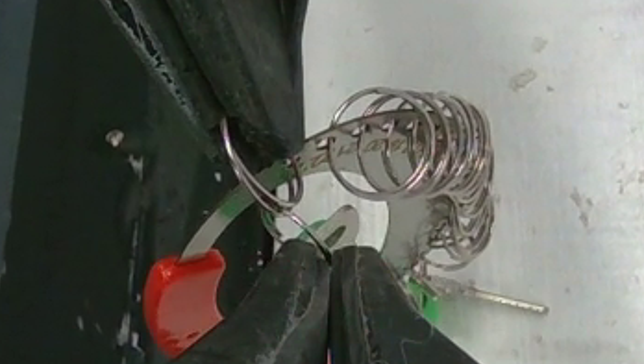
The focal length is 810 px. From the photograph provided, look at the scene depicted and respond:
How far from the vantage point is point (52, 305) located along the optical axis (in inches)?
14.65

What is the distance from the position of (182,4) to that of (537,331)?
21.4 centimetres

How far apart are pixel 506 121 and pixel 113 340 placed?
19.4cm

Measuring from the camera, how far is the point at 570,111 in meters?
0.32

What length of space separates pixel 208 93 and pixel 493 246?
0.20m

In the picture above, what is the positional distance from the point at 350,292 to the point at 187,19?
2.16 inches

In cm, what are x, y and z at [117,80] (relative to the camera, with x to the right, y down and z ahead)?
(-10.0, -5.0, 39.5)

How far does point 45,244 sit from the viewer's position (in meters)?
0.38

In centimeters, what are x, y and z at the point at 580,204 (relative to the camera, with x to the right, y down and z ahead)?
(10.0, 0.9, 31.0)

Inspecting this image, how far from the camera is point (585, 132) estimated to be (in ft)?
1.04

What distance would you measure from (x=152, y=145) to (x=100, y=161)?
0.03 metres

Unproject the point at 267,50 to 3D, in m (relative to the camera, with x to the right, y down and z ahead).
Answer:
(-0.010, -0.024, 0.146)

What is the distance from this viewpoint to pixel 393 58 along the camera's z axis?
35.3 cm

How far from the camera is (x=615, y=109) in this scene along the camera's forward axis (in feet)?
1.03

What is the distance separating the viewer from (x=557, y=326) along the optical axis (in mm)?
299

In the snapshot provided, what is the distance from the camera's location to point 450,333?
312 mm

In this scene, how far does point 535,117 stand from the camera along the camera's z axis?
325 millimetres
